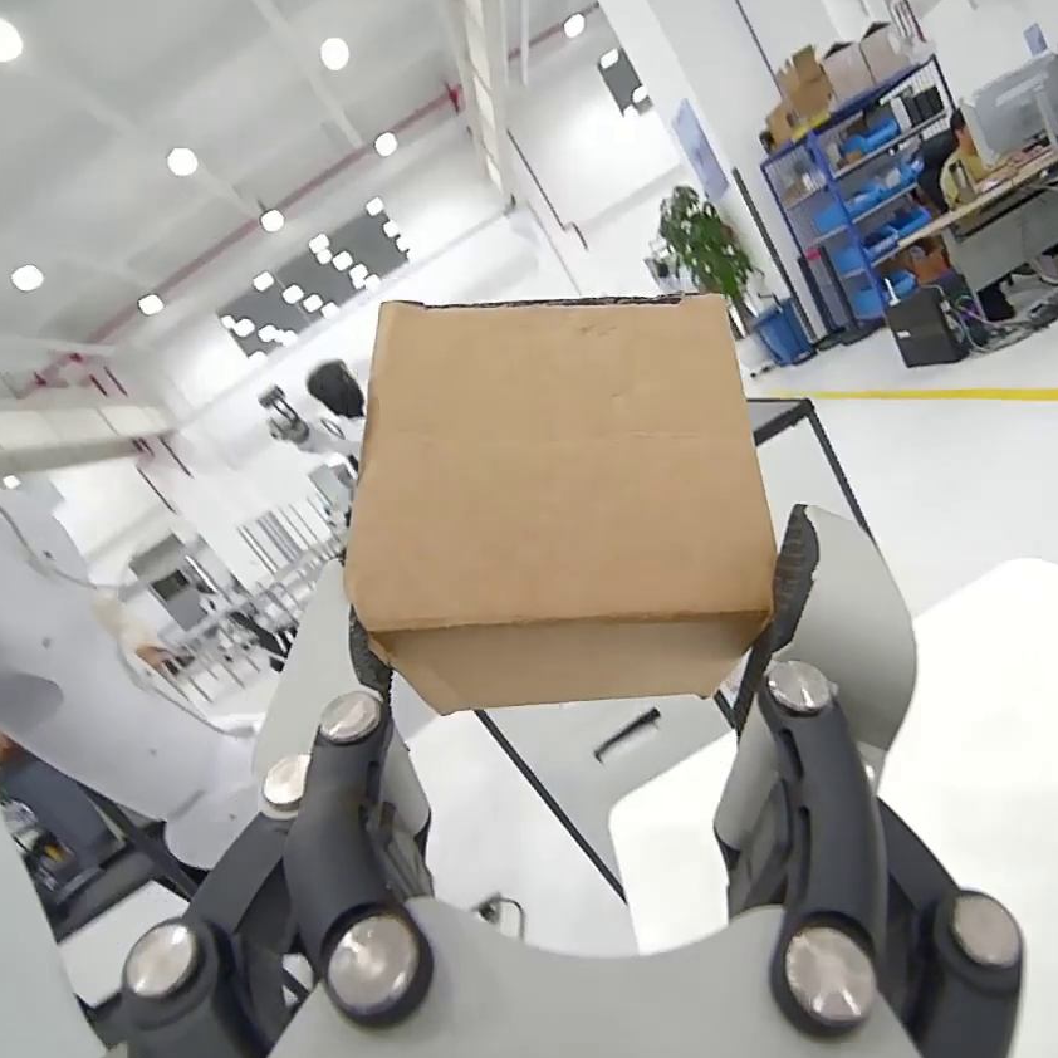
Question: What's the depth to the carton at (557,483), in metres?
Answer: Approx. 0.119 metres.

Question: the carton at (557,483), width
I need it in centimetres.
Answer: Approx. 7.9 centimetres.

